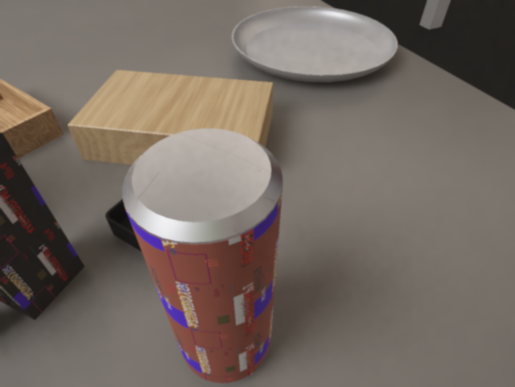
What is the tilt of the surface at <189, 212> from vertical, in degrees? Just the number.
90
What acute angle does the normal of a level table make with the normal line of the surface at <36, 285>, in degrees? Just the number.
90
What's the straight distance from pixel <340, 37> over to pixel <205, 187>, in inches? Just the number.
18
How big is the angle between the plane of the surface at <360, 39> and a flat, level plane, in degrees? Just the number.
1
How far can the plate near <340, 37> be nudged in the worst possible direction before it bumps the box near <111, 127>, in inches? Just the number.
2
